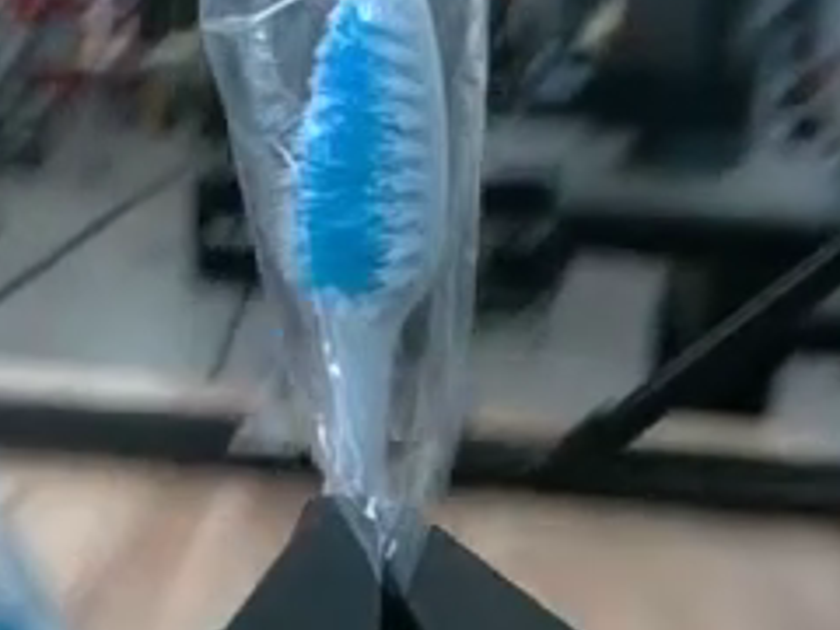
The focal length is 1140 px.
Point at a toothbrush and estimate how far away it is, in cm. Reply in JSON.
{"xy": [369, 201], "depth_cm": 10.5}
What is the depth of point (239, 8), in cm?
11.3
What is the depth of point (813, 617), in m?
0.590
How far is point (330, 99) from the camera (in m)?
0.106
